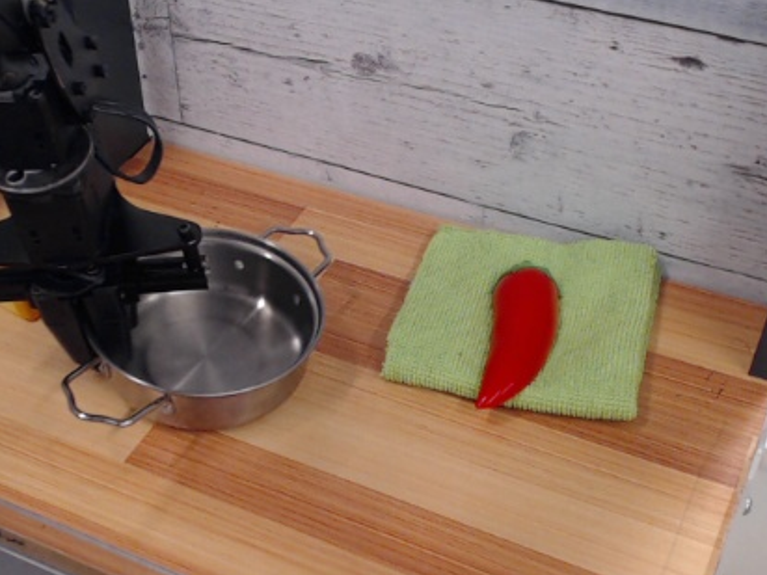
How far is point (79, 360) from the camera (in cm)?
48.5
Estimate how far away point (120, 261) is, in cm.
45.1
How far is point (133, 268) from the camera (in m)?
0.46
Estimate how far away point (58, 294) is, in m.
0.45
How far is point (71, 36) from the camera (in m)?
0.38
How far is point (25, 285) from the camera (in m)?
0.45
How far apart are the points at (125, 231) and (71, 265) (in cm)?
2.5
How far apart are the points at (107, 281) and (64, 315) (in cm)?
2.5
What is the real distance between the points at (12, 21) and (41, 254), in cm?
11.5
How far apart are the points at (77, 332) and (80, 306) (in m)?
0.01
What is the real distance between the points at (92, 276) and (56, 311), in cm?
2.0
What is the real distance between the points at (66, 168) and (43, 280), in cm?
6.5
